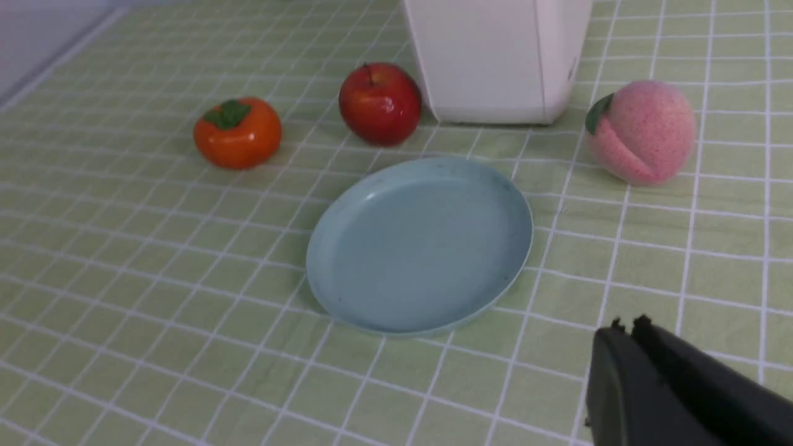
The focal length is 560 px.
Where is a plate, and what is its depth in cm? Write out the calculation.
Pixel: (421, 248)
Opposite edges: (305, 258), (532, 233)
Span in the image = √((532 - 305)² + (258 - 233)²) = 228 px
True span ≈ 18.6 cm
Distance = focal length · true span / span in the image = 560 · 18.6 / 228 = 45.7 cm
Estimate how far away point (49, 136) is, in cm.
79.4
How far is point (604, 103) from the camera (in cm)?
42.3
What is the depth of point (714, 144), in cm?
45.5
